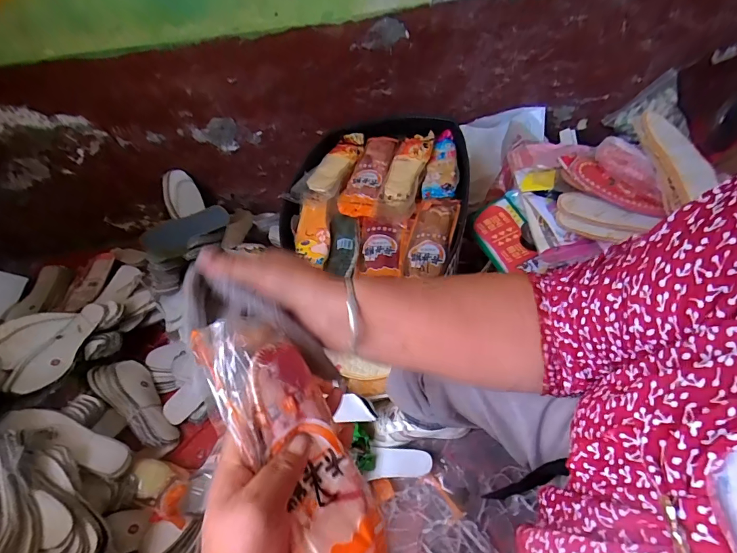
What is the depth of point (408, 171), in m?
0.804
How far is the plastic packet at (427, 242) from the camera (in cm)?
73.5
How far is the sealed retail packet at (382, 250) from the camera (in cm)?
73.4
